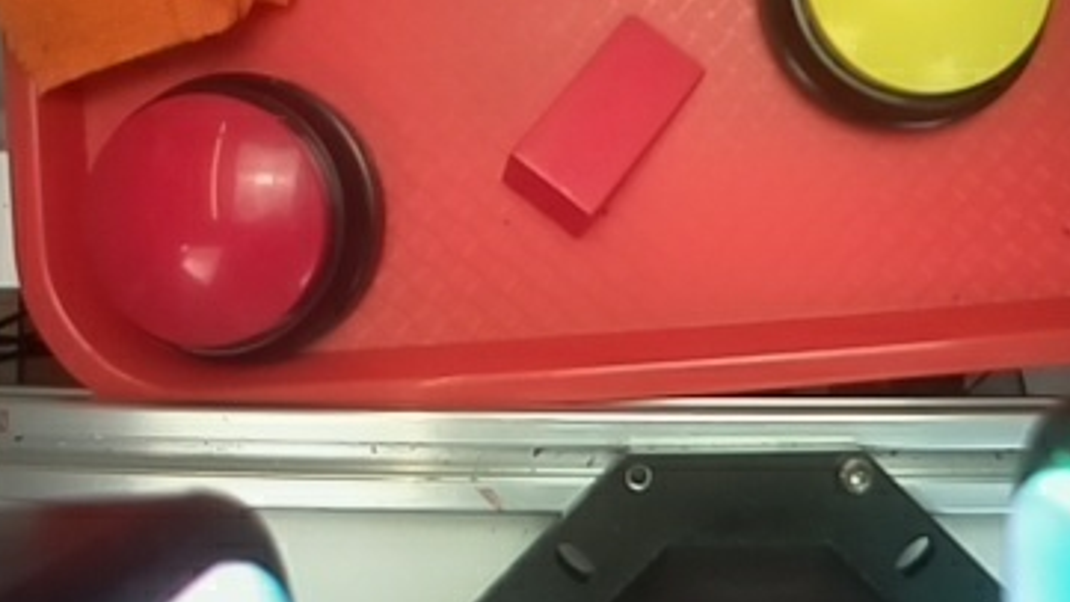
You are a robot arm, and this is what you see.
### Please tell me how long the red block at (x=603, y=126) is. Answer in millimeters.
63 mm

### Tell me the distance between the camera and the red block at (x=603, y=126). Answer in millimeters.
284 mm

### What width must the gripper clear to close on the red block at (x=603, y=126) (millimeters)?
30 mm

